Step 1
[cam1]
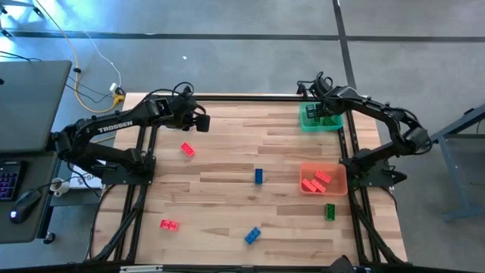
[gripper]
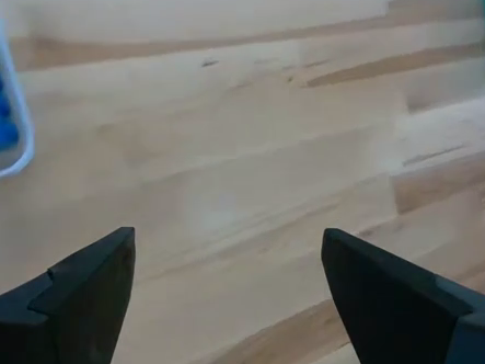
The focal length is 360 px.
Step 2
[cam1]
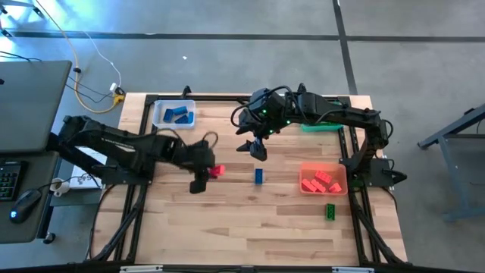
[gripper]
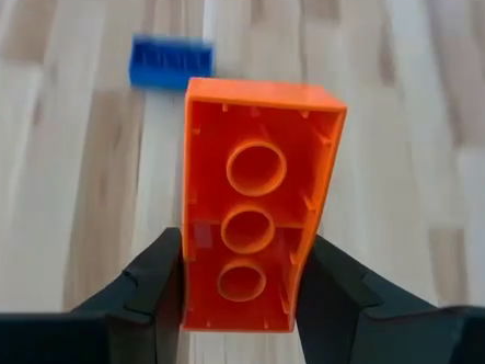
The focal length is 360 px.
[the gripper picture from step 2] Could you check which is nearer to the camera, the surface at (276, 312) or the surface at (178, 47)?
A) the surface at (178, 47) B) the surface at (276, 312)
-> B) the surface at (276, 312)
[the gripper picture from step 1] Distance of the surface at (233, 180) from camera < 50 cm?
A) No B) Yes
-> B) Yes
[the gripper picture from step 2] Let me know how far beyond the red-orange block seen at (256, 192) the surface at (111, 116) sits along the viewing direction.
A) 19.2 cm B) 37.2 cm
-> A) 19.2 cm
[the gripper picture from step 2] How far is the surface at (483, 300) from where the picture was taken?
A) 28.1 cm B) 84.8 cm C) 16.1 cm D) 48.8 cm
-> A) 28.1 cm
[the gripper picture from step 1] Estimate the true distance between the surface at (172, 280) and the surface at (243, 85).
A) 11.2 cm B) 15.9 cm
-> B) 15.9 cm
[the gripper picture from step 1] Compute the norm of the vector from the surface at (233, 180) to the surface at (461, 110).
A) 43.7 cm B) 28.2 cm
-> B) 28.2 cm
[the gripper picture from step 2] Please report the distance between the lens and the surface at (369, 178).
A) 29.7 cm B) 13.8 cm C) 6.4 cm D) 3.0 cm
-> A) 29.7 cm
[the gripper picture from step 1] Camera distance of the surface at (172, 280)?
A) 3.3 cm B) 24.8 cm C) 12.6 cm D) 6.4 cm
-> B) 24.8 cm
